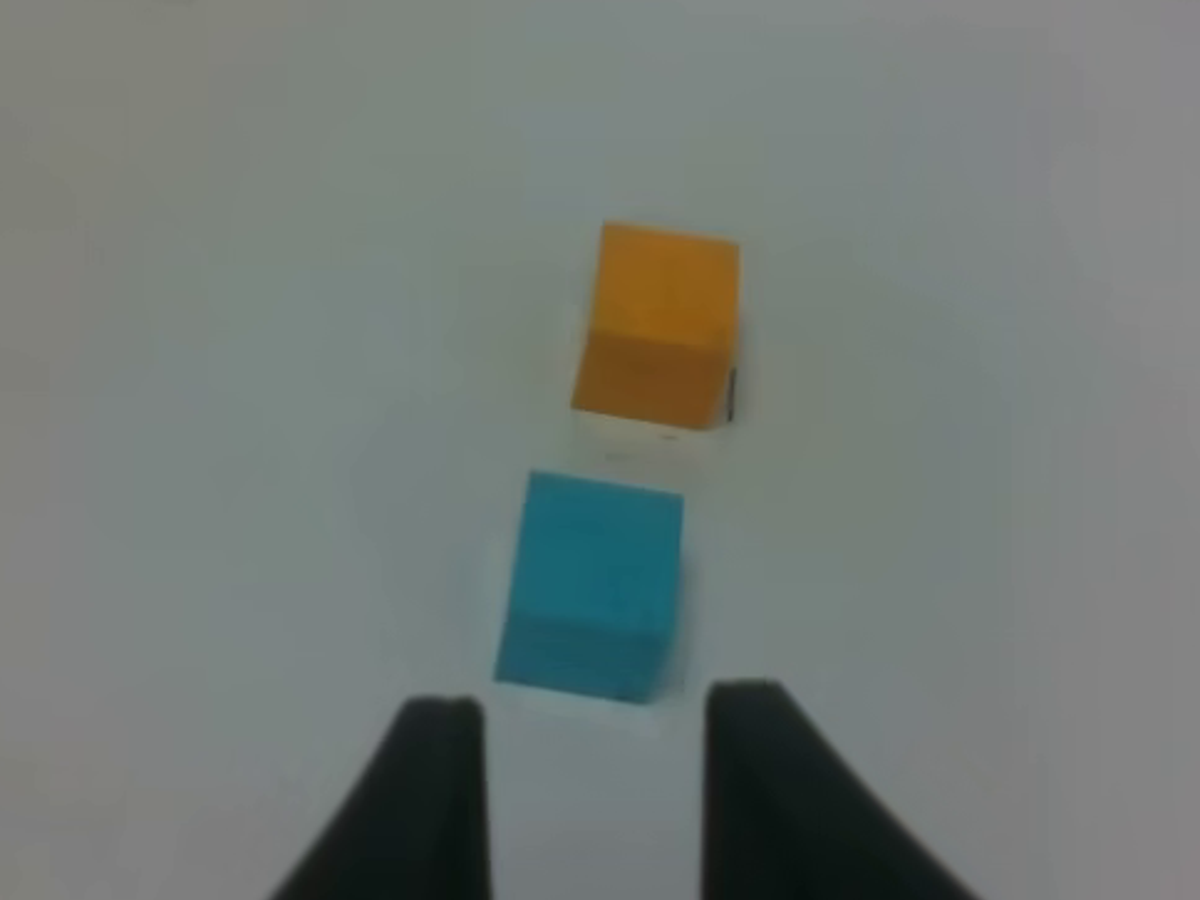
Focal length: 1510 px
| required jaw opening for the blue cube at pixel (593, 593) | 40 millimeters |
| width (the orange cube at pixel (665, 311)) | 39 millimeters |
